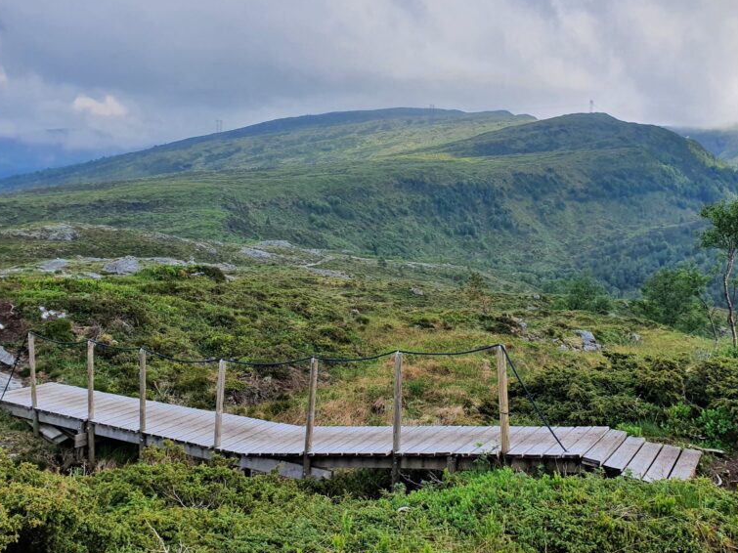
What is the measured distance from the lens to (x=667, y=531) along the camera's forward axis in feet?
19.2

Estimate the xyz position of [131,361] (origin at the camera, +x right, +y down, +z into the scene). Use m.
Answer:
(-7.97, 2.87, 18.25)

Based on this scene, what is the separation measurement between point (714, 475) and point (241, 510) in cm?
695

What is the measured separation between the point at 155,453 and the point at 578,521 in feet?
24.0

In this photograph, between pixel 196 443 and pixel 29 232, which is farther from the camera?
pixel 29 232

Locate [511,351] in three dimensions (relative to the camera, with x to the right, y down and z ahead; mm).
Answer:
(6282, 3285, 23587)

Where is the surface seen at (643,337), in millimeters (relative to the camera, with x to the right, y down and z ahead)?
(17244, 3832, 33512)

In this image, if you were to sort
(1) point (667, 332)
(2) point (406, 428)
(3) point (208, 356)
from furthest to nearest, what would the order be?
1. (1) point (667, 332)
2. (3) point (208, 356)
3. (2) point (406, 428)

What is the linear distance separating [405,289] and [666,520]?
54.5m

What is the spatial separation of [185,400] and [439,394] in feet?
24.4

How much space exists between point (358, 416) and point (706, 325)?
4985cm

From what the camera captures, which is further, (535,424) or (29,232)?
(29,232)

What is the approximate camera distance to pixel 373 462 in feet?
31.7

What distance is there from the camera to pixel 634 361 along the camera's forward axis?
15.0 metres

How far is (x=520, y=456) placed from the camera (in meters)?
8.66

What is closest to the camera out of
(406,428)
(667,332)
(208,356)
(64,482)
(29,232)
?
(64,482)

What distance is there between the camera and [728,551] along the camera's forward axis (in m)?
5.63

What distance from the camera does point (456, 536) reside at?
632 centimetres

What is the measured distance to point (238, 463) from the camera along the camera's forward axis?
34.6ft

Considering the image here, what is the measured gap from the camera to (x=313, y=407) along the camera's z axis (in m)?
9.94

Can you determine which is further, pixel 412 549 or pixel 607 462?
pixel 607 462

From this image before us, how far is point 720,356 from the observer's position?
1590 centimetres

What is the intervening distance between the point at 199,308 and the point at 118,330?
4414mm
